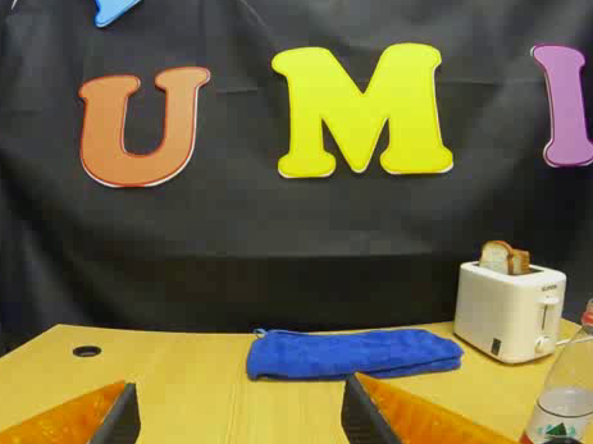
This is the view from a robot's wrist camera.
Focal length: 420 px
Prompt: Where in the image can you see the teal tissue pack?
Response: not visible

